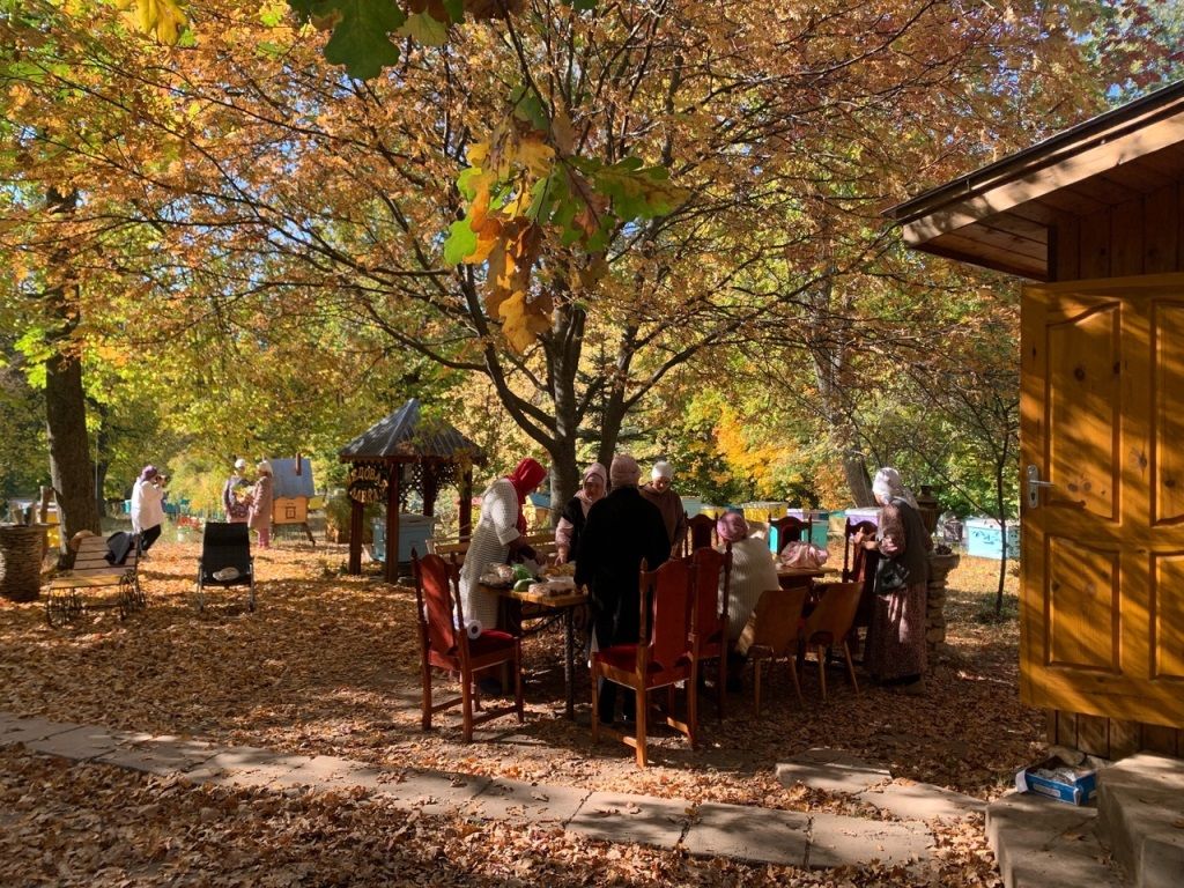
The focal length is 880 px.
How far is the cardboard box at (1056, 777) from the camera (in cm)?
410.9
